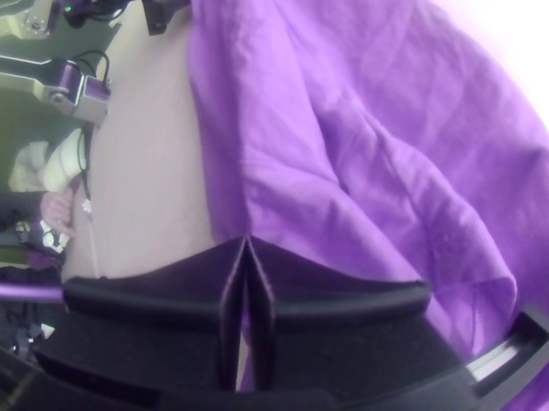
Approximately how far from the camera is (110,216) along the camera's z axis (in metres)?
0.315

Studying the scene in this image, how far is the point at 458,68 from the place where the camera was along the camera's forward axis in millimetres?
90

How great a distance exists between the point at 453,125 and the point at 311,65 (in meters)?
0.079

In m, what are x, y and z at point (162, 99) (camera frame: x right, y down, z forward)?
(-0.125, -0.119, 0.259)

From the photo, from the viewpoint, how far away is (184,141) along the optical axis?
0.224 meters

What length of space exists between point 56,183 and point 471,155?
7.885 feet

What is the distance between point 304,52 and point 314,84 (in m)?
0.036

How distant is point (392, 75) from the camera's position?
114 millimetres

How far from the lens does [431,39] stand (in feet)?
0.327

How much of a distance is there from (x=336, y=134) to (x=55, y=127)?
2402 millimetres

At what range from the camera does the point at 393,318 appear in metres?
0.045

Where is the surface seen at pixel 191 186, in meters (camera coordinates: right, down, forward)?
(-0.070, -0.016, 0.213)

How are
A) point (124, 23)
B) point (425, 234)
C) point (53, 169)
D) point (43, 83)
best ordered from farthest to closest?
point (53, 169)
point (124, 23)
point (43, 83)
point (425, 234)

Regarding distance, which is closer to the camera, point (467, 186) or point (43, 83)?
point (467, 186)

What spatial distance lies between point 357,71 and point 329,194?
81 mm

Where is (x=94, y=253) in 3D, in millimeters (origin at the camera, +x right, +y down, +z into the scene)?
(-296, 90, 358)

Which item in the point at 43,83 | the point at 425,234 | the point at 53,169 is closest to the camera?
the point at 425,234

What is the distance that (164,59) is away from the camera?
272mm

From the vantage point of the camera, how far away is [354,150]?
102 mm

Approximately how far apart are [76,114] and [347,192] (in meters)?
0.488

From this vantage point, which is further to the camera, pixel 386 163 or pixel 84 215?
pixel 84 215

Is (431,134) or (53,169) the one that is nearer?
(431,134)

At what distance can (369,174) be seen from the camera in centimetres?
9.8
